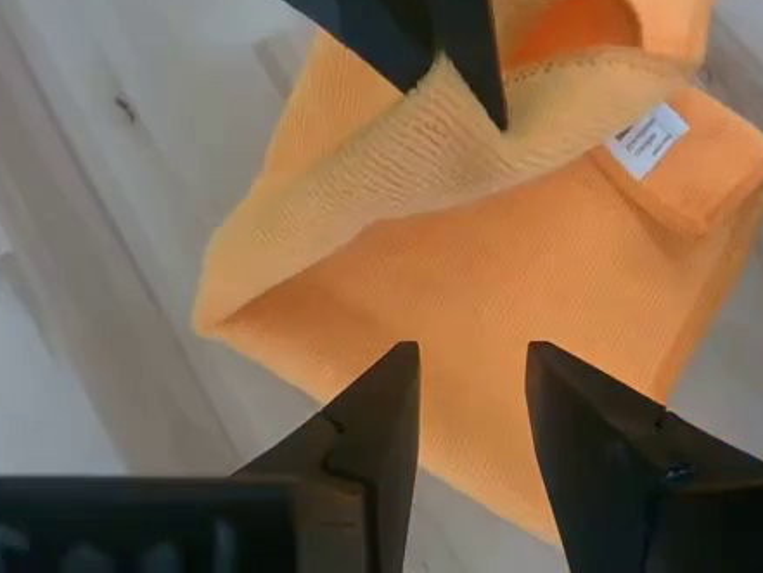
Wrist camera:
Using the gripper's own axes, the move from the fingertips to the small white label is 7.3cm to the right, 2.8cm up and 11.0cm forward.
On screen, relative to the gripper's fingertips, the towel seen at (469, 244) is higher.
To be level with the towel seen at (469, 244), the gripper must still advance 9.7cm.
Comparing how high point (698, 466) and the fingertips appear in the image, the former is lower.
